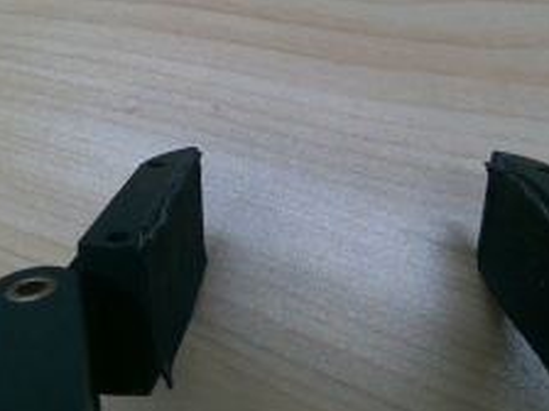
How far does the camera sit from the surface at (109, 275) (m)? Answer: It's 0.068 m away.
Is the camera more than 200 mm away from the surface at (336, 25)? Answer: No.
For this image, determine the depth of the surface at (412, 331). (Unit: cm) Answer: Roughly 10.1 cm from the viewpoint.
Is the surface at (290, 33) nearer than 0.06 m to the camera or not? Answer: No.
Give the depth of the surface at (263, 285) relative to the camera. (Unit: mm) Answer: Approximately 106 mm.
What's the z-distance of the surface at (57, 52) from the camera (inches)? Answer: Depth: 5.3 in.
